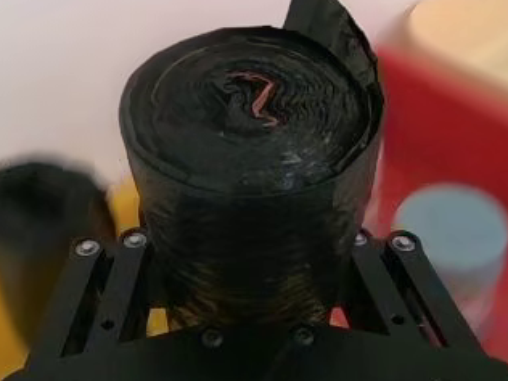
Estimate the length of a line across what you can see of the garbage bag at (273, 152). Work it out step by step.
Physical size ≈ 4.7 cm
Edge pixels: (137, 183), (380, 128)
Size in pixels = √((380 − 137)² + (183 − 128)²) = 249 px
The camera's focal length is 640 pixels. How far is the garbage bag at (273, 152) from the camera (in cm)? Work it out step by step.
Distance = focal length × physical size / size in pixels = 640 × 4.7 / 249 = 12.1 cm
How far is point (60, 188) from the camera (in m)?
0.221
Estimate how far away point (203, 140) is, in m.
0.119
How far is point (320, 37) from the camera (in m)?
0.139
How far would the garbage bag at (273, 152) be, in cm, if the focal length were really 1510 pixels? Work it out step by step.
Distance = focal length × physical size / size in pixels = 1510 × 4.7 / 249 = 28.5 cm
